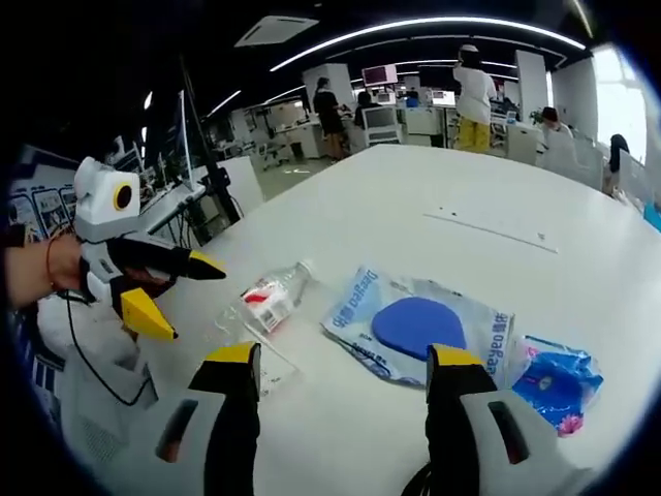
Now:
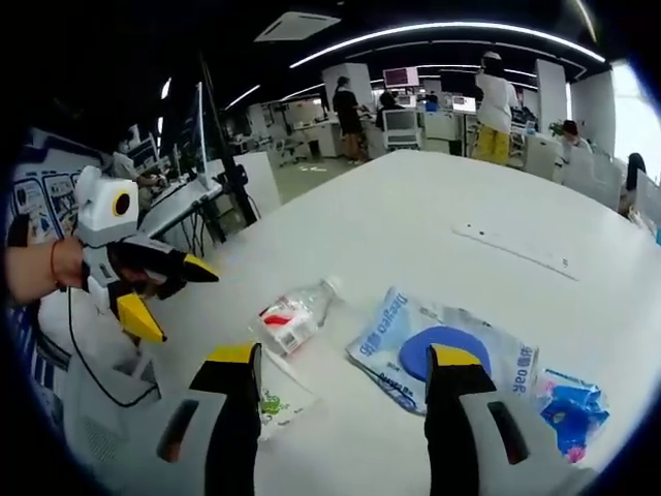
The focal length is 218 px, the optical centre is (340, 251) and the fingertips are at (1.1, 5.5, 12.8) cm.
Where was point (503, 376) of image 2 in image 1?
[478, 343]
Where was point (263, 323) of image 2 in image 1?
[244, 303]
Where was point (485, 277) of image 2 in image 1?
[457, 252]
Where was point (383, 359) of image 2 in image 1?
[356, 330]
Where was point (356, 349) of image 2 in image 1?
[329, 322]
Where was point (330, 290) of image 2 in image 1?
[306, 271]
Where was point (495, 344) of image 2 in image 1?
[467, 312]
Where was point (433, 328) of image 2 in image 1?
[403, 299]
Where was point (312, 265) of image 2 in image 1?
[290, 251]
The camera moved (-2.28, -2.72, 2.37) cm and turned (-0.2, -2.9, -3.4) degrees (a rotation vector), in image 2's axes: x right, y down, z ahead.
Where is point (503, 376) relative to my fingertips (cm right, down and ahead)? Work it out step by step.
Same point in image 1: (478, 343)
Lens distortion: too large to triangulate
Depth ≈ 15.6 cm
Right of the camera ≈ 17.5 cm
Down from the camera ≈ 13.6 cm
Offset = (right, down, depth) − fingertips = (17.5, 13.6, 15.6) − (1.1, 5.5, 12.8) = (16.4, 8.1, 2.8) cm
Would the fingertips close on that exact spot? no
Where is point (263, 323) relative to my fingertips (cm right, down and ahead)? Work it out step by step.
Same point in image 1: (244, 303)
Lens distortion: too large to triangulate
Depth ≈ 22.4 cm
Right of the camera ≈ -8.6 cm
Down from the camera ≈ 8.2 cm
Offset = (right, down, depth) − fingertips = (-8.6, 8.2, 22.4) − (1.1, 5.5, 12.8) = (-9.7, 2.7, 9.6) cm
Would the fingertips close on that exact spot? no
